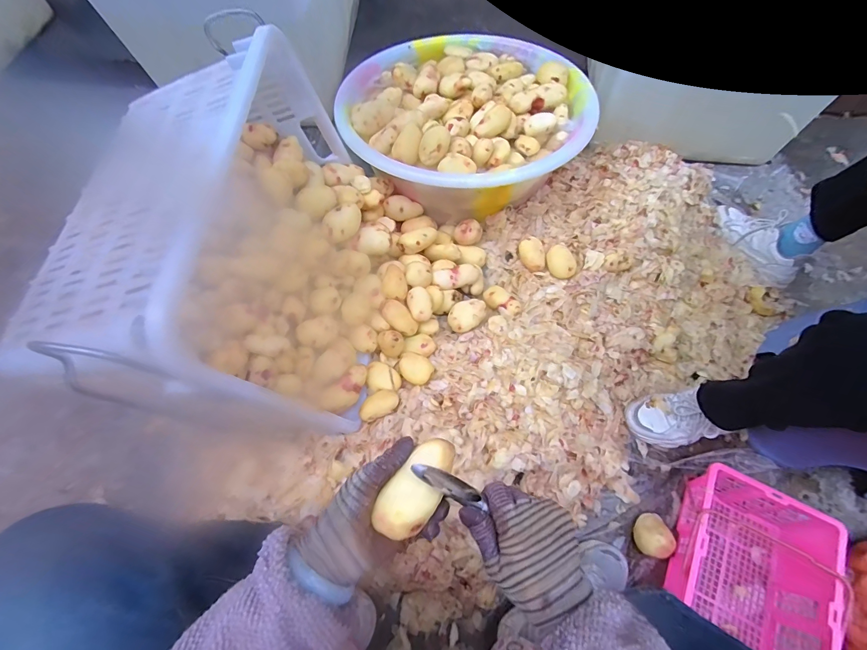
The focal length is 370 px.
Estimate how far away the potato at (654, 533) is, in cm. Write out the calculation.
Endpoints: (654, 513), (654, 558)
Actual size ~ 7.9 cm
Apparent size = 558 - 513 = 45 px
Depth = focal length * actual size / apparent size = 370 * 7.9 / 45 = 65.0 cm
